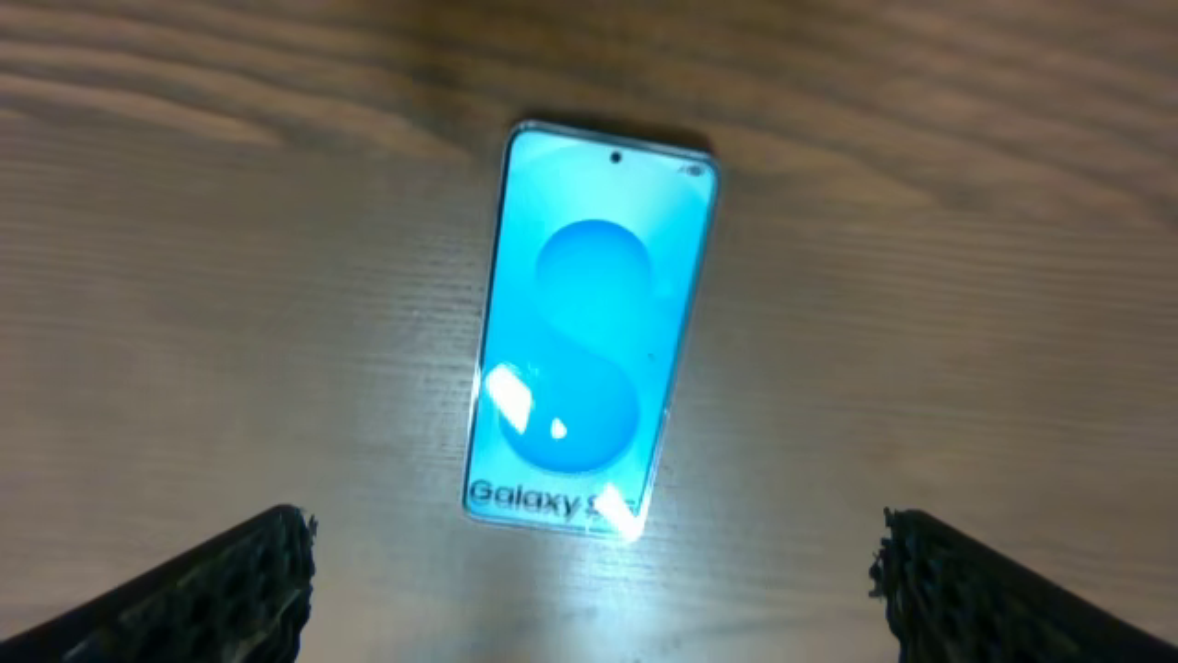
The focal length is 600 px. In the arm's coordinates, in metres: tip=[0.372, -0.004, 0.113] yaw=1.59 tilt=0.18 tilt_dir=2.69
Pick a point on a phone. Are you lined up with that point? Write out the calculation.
Phone: at (608, 196)
Going straight down, the gripper lands at: (564, 334)
Error right in the image ≈ 0.015 m
Error up in the image ≈ 0.047 m
Image right, in the arm's axes = (cos(yaw), sin(yaw)) = (cos(1.59), sin(1.59)) = (-0.019, 1.000)
Image up, in the arm's axes = (-sin(yaw), cos(yaw)) = (-1.000, -0.019)
Move = error right · image right + error up · image up = 0.015 · (-0.019, 1.000) + 0.047 · (-1.000, -0.019) = (-0.047, 0.014) m
New position = tip + move = (0.372, -0.004) + (-0.047, 0.014) = (0.325, 0.010) m
Length of the move = √((-0.047)² + 0.014²) = 0.049 m
Lined up (within 0.02 m)? 0.049 ≥ 0.02, so no
